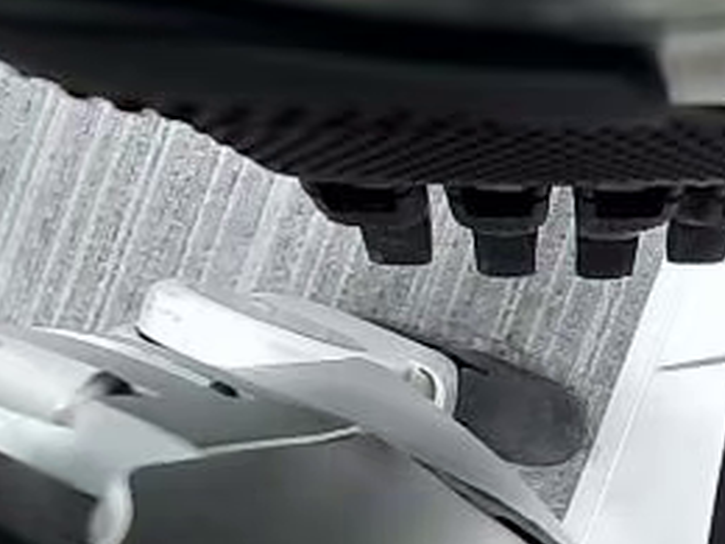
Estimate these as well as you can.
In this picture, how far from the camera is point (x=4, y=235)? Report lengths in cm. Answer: Maybe 65.4 centimetres.
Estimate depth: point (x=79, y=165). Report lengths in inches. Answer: Somewhere near 25.8 inches.
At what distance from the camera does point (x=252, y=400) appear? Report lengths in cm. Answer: Depth: 13.7 centimetres.
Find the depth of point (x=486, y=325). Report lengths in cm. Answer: 61.3 centimetres, roughly.
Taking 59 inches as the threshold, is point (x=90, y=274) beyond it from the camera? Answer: No
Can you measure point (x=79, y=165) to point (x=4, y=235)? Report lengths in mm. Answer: Around 69 millimetres, point to point.
